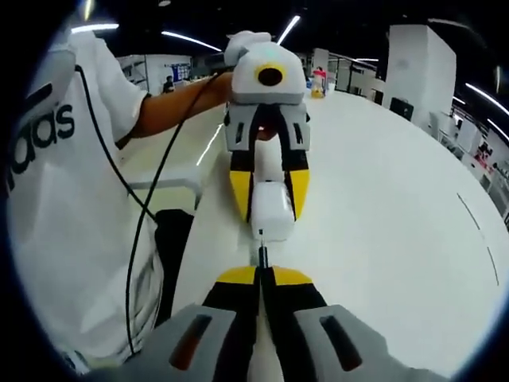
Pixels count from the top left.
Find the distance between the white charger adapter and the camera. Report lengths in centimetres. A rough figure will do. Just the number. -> 14
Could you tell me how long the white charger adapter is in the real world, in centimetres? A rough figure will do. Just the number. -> 5
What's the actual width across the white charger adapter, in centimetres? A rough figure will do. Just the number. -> 4
